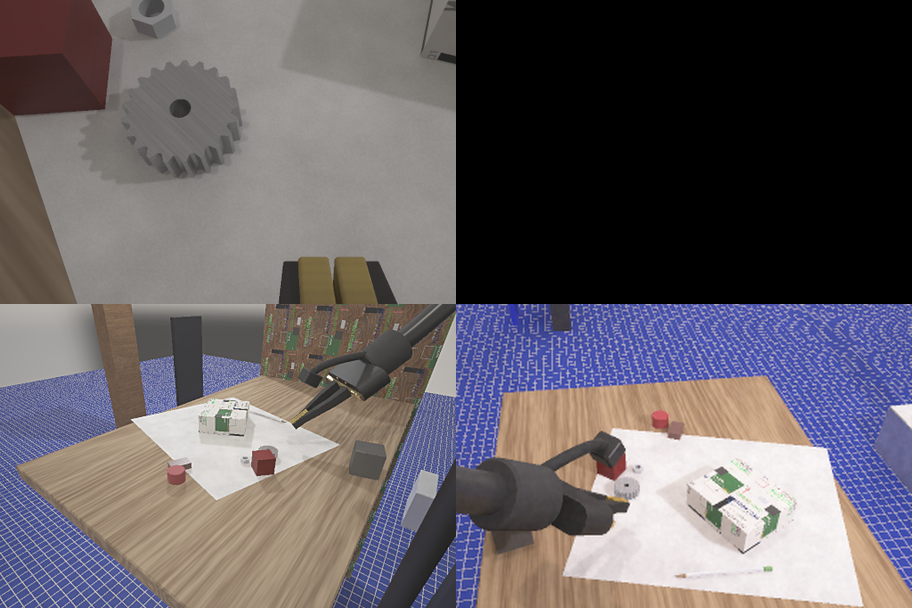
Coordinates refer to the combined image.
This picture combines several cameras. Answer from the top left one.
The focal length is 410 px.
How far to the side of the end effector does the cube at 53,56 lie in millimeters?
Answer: For the cube at 53,56: 81 millimetres left.
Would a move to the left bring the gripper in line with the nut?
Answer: yes
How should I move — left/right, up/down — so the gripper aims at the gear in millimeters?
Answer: I'd say 41 millimetres left and 11 millimetres up.
